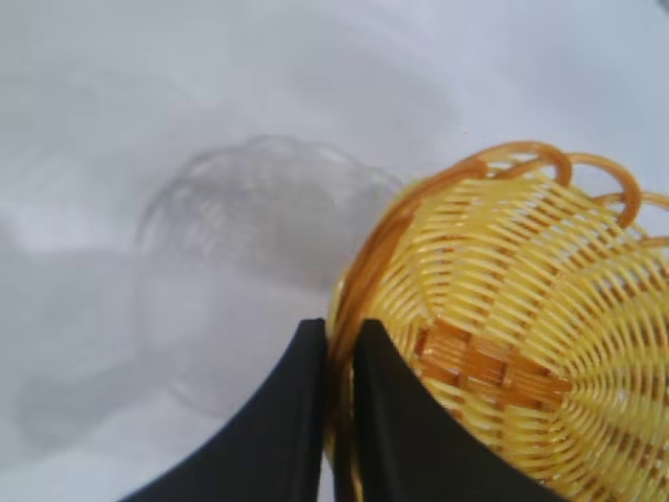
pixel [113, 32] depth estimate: 8.1in
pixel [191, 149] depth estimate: 8.8in
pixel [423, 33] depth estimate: 11.9in
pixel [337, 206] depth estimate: 10.5in
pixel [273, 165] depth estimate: 9.7in
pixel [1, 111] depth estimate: 7.3in
